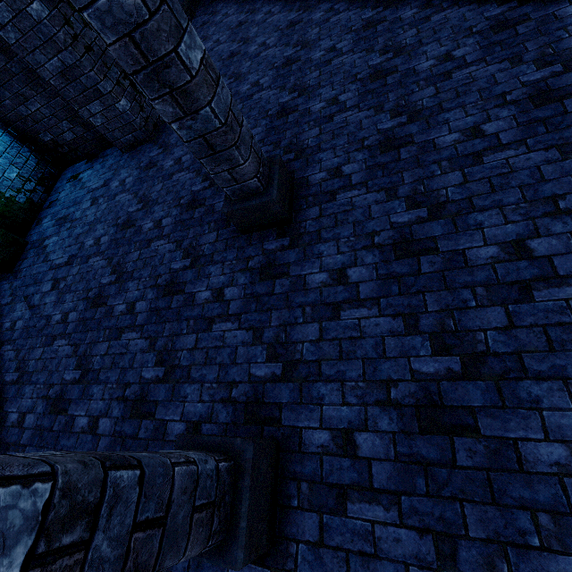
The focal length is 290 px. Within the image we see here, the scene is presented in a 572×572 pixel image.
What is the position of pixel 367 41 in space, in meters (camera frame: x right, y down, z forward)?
(1.32, -3.95, 4.62)

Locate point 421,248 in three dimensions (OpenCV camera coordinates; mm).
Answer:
(1288, -353, 2721)

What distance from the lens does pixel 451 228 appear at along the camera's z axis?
2689 mm

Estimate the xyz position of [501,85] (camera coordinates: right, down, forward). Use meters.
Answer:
(2.40, -2.23, 3.18)

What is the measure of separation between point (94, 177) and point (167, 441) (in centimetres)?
659

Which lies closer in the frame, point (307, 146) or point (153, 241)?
point (307, 146)

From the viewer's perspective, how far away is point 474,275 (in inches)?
95.6

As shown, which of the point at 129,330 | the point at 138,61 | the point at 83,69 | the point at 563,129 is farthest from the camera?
the point at 83,69

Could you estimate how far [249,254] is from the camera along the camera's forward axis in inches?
142

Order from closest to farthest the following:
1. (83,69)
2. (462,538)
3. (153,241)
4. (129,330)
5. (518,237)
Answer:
1. (462,538)
2. (518,237)
3. (129,330)
4. (153,241)
5. (83,69)

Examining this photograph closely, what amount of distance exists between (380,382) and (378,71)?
172 inches

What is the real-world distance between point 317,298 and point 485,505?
1934 millimetres

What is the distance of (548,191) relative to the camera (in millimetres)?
2484

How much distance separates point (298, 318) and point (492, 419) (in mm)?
1703

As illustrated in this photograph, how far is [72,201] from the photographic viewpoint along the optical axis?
664 cm

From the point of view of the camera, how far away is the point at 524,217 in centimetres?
247

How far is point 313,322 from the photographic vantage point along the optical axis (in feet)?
9.30

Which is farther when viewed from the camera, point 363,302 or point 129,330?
point 129,330

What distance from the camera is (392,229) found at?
2.94 metres

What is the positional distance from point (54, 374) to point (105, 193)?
12.8 ft

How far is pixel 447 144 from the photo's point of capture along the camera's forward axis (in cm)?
313

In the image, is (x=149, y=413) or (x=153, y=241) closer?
(x=149, y=413)

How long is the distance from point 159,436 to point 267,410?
4.14 ft
